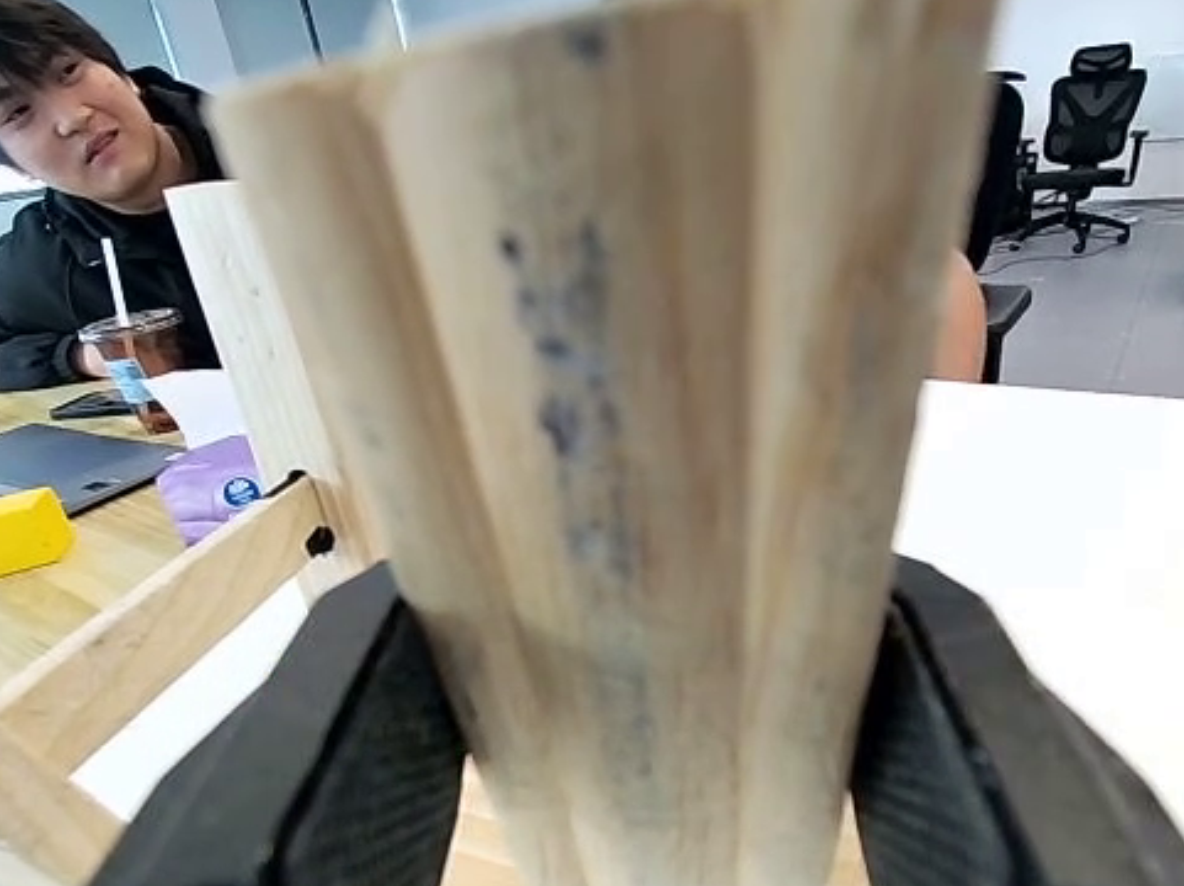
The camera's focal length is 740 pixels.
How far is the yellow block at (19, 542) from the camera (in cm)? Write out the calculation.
Physical span ≈ 5.0 cm
Endpoints: (8, 496), (26, 570)
Span in pixels = √((26 − 8)² + (570 − 496)²) = 76 px
Distance from the camera = focal length × physical span / span in pixels = 740 × 5.0 / 76 = 48.7 cm
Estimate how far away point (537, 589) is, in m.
0.07
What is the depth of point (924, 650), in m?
0.07
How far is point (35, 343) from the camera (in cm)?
91.2
